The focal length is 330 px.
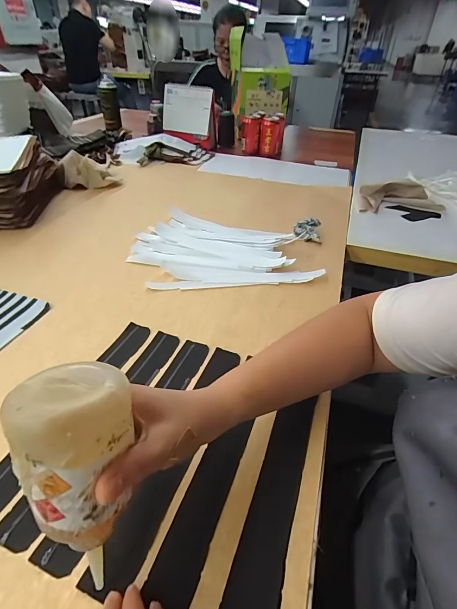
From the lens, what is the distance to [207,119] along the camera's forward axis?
1.119 metres

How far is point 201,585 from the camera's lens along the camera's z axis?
245 mm

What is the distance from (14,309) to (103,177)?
19.29 inches

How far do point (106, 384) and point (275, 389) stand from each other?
0.160m

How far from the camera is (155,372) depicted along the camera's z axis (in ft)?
1.328

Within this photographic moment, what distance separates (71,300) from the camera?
501 millimetres

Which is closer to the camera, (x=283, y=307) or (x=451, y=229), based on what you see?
(x=283, y=307)

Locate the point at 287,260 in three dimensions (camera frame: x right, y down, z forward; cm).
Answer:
(10.2, -7.6, 57.0)

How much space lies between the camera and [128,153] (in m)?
1.019

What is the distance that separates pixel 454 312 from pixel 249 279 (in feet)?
1.078

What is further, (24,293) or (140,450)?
(24,293)

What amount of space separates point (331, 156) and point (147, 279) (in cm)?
87.4

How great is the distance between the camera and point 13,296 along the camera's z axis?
50.7 centimetres

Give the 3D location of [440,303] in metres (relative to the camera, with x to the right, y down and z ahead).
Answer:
(0.175, -0.001, 0.272)

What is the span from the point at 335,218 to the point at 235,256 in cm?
41.2

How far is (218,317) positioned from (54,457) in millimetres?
328

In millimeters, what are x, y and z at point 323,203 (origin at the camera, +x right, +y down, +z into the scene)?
(251, -265, 869)

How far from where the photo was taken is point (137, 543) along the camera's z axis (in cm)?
26.6

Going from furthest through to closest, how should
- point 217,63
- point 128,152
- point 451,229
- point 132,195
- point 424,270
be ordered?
point 217,63 > point 128,152 > point 132,195 > point 451,229 > point 424,270

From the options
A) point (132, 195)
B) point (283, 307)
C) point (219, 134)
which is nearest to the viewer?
point (283, 307)

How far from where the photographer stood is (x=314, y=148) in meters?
1.159

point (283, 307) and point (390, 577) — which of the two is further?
point (283, 307)

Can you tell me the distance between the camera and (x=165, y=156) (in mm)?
1021
